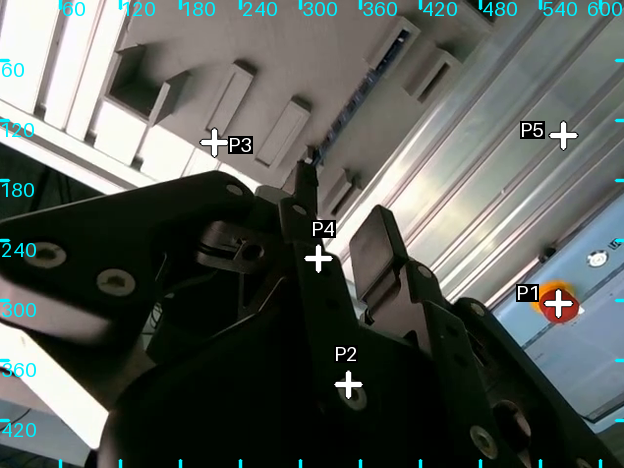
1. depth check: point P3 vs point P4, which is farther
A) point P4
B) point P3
B
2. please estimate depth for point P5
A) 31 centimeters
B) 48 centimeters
A
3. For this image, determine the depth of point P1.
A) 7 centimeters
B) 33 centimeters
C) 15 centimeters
B
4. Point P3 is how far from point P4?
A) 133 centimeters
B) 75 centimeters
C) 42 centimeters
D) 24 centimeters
D
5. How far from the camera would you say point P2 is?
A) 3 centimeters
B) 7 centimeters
B
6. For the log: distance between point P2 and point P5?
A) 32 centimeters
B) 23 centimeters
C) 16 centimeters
A
